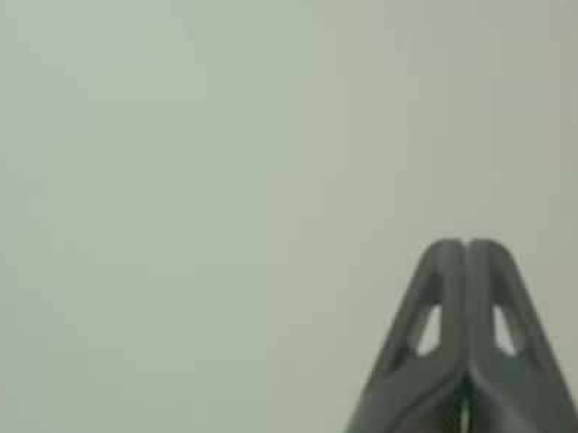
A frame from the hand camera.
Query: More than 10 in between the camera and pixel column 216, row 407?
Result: Yes.
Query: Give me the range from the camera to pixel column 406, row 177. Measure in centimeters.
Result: Around 71.5 cm.
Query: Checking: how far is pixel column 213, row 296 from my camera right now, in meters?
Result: Around 0.830 m.
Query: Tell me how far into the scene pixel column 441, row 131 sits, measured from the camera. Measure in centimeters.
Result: Around 68.5 cm.
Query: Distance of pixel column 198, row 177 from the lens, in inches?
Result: Around 30.0 in.
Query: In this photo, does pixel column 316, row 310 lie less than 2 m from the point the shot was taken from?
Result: Yes.
